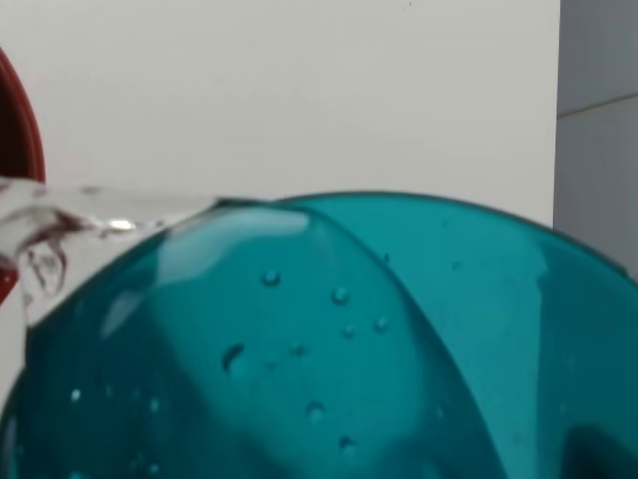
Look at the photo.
Looking at this photo, what's the depth of pixel (217, 29) (cm)? Reply in plain English.
Along the camera's viewing axis, pixel (217, 29) is 29.2 cm out.
What is the depth value of pixel (205, 100) (cm)? Reply in plain English.
From the lens, pixel (205, 100) is about 28.3 cm away.
Say the depth of pixel (328, 38). Answer in cm. Reply in plain English.
The estimated depth of pixel (328, 38) from the camera is 33.5 cm.
Where along the depth axis is pixel (385, 4), counting from the camera (cm)? Reply in plain English.
The range from the camera to pixel (385, 4) is 36.6 cm.
Find the real distance, not the image one, between pixel (385, 4) and pixel (205, 100). Answer in cm. Reply in plain English.
Going straight from pixel (385, 4) to pixel (205, 100) covers 12.8 cm.
